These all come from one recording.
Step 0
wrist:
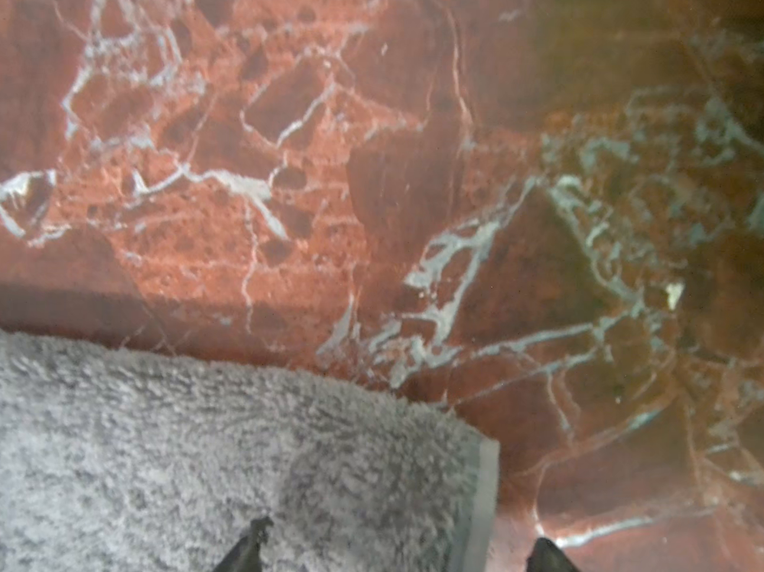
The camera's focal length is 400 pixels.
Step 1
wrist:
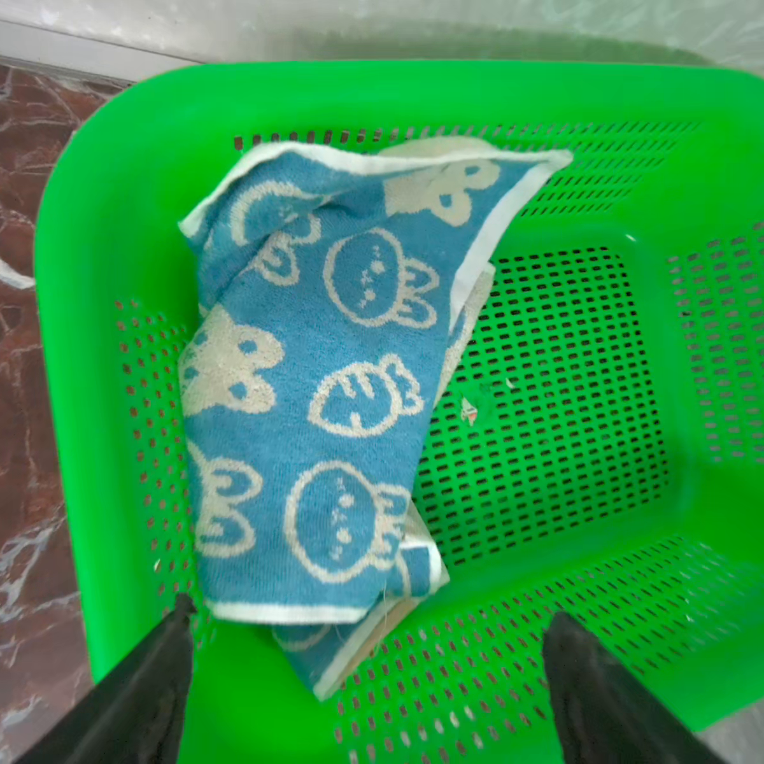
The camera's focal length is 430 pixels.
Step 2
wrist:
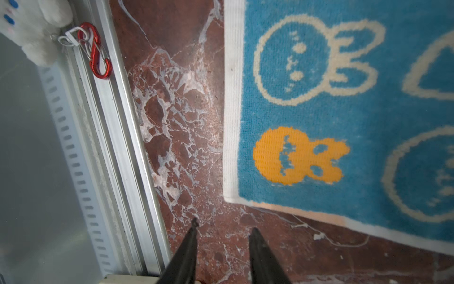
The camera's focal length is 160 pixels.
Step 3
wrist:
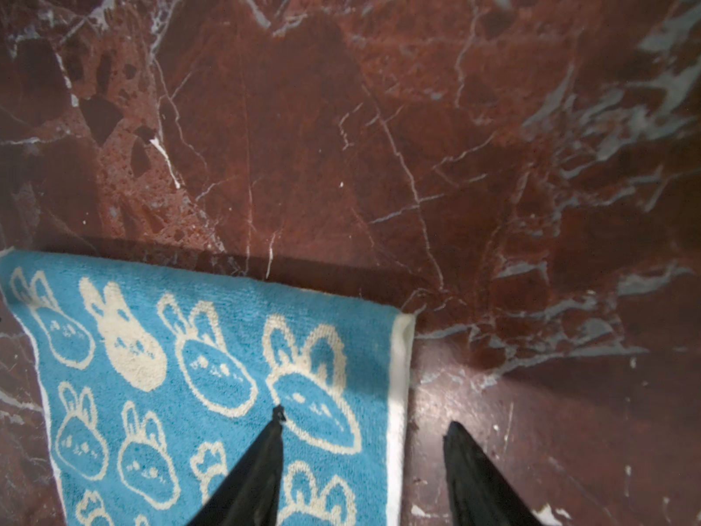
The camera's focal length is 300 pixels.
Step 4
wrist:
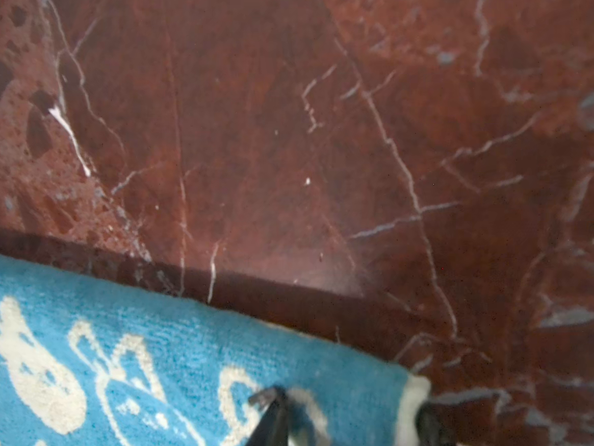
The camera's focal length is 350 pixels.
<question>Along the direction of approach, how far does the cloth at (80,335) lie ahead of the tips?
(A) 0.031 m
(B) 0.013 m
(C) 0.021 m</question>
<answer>A</answer>
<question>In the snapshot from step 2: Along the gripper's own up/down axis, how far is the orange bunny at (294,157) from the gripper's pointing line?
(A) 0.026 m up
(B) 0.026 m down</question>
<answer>A</answer>
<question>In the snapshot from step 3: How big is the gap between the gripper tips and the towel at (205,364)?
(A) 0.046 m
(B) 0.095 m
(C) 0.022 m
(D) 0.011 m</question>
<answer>B</answer>
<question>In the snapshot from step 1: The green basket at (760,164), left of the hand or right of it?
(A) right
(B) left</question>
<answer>A</answer>
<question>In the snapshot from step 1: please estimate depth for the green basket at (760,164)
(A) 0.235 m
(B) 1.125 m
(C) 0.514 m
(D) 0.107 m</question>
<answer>A</answer>
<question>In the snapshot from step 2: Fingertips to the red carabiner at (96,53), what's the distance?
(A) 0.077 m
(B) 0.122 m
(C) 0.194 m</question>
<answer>C</answer>
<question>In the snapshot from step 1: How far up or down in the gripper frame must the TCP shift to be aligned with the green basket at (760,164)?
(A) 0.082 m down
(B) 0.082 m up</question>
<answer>B</answer>
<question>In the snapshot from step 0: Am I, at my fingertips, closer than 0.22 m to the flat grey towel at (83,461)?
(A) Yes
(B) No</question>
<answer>A</answer>
